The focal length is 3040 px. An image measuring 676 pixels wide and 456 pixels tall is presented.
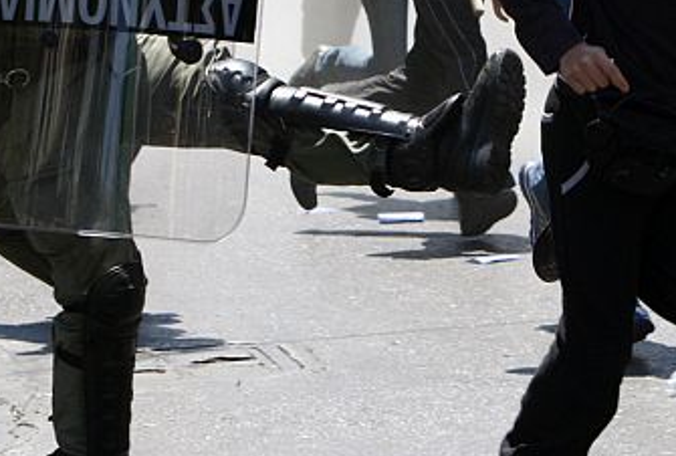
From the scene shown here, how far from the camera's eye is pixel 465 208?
9.35m

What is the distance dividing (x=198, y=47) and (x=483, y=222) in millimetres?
4137

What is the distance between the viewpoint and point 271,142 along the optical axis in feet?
17.9

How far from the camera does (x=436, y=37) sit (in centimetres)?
929

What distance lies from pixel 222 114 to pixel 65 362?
22.0 inches

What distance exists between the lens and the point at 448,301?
27.6 feet

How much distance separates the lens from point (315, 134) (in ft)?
17.9

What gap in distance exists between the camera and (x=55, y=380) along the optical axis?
18.5ft

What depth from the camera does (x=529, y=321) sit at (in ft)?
26.4

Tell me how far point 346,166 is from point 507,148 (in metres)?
0.29

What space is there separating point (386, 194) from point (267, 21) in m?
10.2

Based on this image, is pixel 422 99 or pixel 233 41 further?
pixel 422 99

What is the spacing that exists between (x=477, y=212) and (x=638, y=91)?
4.10 m

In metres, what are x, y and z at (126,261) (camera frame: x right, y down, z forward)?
(-0.38, 0.06, 5.49)

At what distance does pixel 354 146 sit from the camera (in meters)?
5.45

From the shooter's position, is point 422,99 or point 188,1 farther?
point 422,99

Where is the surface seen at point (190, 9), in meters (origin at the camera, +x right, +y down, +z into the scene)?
(-0.25, -0.38, 5.22)

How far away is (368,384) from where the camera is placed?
24.0 feet

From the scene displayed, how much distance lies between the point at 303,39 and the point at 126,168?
8062 mm

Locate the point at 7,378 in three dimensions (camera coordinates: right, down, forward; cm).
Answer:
(-83, 38, 763)
